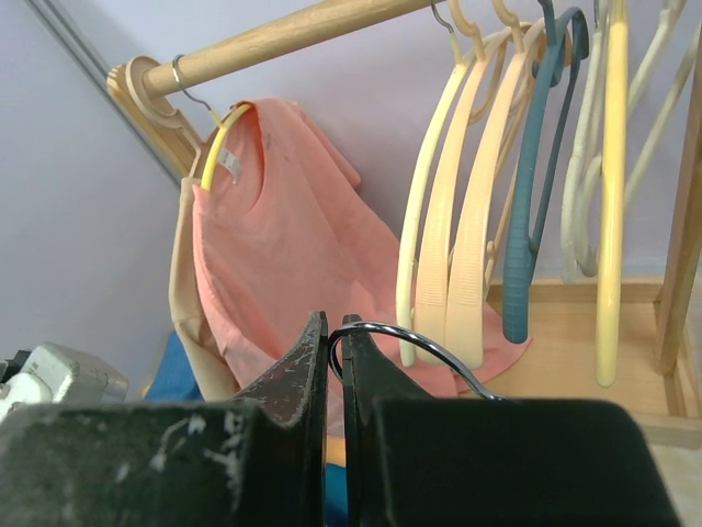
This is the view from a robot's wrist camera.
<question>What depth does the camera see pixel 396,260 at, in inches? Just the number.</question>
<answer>30.4</answer>
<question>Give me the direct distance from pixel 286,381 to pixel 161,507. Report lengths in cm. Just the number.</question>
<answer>6.1</answer>
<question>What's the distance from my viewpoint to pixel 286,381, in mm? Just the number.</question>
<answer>90</answer>
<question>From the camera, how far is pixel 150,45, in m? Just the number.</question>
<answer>0.712</answer>
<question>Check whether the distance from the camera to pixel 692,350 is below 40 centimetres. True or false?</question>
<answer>false</answer>
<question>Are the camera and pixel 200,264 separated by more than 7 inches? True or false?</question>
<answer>true</answer>
